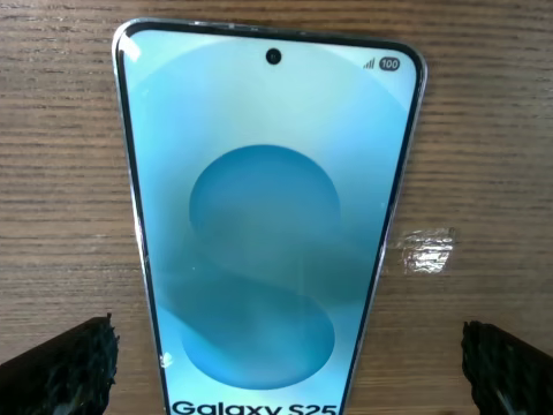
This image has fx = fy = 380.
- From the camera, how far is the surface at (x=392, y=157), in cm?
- 9.7 centimetres
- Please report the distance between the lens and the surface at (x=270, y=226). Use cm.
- 10.6 centimetres
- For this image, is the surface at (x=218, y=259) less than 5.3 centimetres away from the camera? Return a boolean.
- False
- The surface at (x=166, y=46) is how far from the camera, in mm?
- 85 millimetres
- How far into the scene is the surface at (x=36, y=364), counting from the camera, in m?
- 0.071 metres
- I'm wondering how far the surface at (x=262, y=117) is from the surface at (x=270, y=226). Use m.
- 0.031 metres
